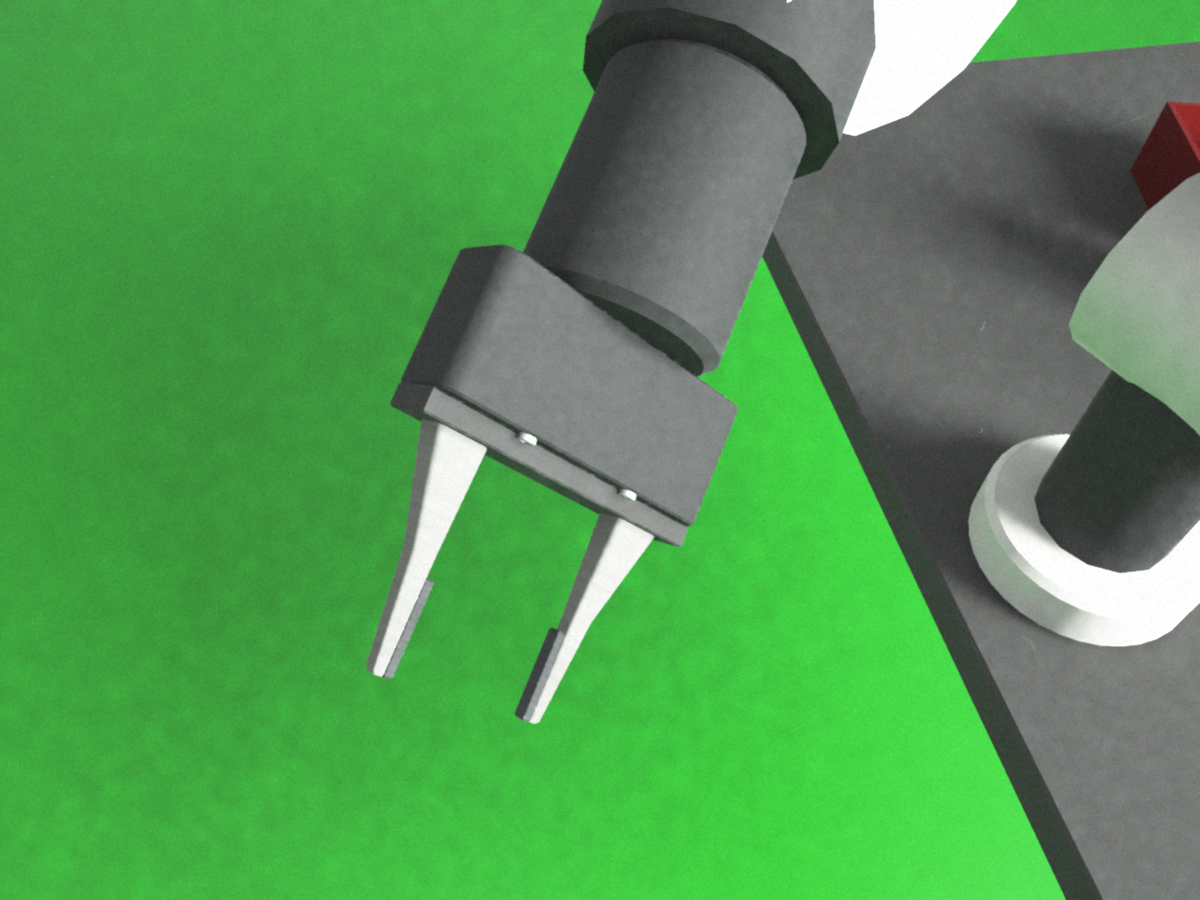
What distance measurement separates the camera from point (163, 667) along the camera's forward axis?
1490mm

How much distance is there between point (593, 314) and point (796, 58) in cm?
7.5

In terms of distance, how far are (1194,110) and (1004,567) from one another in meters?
0.450

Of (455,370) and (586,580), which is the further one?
(586,580)

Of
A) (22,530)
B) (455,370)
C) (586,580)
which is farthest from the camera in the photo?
(22,530)

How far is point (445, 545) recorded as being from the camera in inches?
64.63

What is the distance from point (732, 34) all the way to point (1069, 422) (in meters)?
0.471

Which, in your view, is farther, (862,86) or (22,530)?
(22,530)

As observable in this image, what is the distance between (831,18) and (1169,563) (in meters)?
0.396

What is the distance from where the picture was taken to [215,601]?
5.131 feet

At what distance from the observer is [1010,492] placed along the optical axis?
0.523 m

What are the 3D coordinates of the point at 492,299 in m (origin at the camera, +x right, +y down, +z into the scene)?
(-0.023, -0.032, 0.204)

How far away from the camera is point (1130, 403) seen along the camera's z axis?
16.94 inches

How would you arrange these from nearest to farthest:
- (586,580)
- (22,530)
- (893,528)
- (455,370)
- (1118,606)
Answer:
(455,370) → (586,580) → (1118,606) → (893,528) → (22,530)

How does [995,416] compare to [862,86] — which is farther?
[995,416]

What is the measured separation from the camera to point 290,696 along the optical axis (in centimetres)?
146.5

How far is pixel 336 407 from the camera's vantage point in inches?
72.01

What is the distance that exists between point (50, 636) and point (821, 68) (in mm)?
1633

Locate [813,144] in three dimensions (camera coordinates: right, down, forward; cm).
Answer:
(5.5, -7.9, 24.9)

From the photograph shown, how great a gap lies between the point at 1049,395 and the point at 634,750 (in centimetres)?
97.1

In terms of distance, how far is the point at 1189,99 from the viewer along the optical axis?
2.755 ft

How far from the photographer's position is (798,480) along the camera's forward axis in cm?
174.7

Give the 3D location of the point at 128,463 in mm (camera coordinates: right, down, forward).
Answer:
(-851, 24, 1734)
